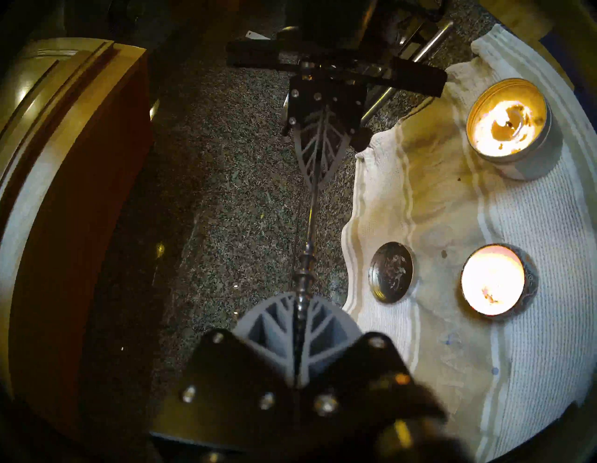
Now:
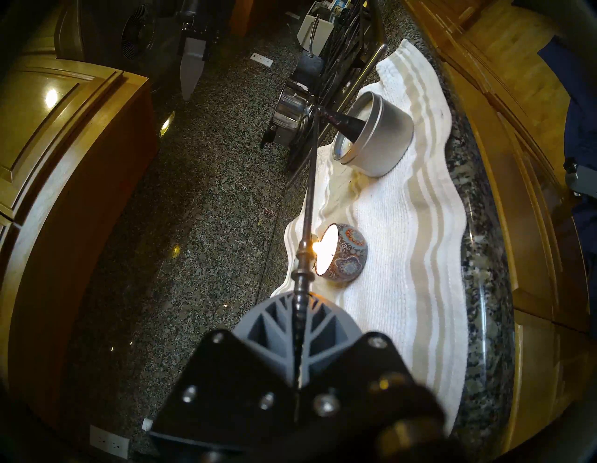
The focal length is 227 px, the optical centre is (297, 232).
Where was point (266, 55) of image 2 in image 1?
[263, 33]
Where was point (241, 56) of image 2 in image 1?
[236, 35]
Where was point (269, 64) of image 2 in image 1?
[266, 43]
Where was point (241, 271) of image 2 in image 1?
[268, 280]
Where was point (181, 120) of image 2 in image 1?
[177, 106]
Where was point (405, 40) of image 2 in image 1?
[497, 25]
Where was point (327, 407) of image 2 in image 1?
on the gripper
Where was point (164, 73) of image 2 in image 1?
[151, 54]
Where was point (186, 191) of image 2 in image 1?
[193, 190]
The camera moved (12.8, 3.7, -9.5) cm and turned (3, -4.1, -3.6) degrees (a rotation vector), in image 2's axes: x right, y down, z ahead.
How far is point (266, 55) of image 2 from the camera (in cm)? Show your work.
Same point in image 1: (263, 33)
Lens distortion: too large to triangulate
Estimated depth ~ 111.8 cm
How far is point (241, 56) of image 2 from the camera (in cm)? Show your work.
Same point in image 1: (236, 35)
Lens distortion: too large to triangulate
Estimated depth ~ 103.7 cm
